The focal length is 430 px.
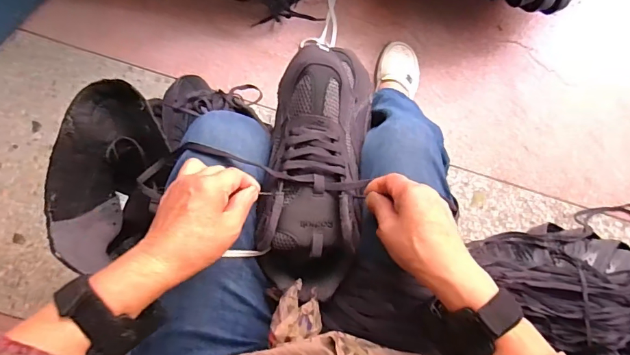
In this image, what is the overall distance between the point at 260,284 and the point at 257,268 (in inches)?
0.70

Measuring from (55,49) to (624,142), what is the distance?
121.0cm

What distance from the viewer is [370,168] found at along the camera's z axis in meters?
0.46

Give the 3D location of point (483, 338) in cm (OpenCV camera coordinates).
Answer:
(11.9, 11.4, 30.6)

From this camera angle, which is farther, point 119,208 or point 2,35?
point 2,35

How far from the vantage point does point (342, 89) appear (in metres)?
0.46

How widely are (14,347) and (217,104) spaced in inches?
18.44

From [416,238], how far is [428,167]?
12.7 cm

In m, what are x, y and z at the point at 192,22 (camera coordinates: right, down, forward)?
(-0.251, -0.319, 0.887)

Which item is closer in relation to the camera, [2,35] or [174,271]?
[174,271]

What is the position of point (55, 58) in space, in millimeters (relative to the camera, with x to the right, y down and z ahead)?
(-530, -243, 883)

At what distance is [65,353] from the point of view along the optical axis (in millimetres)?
275

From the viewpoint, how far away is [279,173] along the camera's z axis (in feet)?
1.37

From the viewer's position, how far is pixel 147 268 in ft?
1.00

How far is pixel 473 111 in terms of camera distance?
0.91m

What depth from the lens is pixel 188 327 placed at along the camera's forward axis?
40.7 cm

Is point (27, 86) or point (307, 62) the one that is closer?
point (307, 62)

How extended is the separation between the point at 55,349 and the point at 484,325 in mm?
283

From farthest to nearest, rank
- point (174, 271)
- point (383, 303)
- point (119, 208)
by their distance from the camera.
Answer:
point (119, 208) > point (383, 303) > point (174, 271)

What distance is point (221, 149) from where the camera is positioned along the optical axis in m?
0.44

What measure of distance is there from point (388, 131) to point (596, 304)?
0.51m

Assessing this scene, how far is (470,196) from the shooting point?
0.90 m

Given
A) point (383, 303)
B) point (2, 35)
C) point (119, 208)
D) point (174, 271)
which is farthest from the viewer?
point (2, 35)
